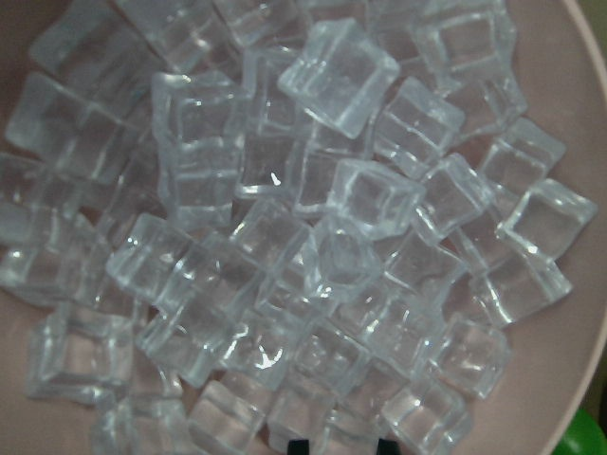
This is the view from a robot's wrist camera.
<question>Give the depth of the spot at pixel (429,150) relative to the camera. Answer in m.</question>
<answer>The spot at pixel (429,150) sits about 0.154 m away.</answer>
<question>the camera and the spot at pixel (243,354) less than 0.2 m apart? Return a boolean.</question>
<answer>True</answer>
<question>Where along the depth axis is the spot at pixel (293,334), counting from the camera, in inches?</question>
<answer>Its depth is about 6.4 in.</answer>
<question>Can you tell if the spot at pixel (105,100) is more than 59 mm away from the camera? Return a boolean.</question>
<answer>True</answer>
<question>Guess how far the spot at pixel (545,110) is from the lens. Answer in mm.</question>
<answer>Estimated at 149 mm.</answer>
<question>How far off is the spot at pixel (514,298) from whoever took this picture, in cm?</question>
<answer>Close to 16.4 cm.</answer>
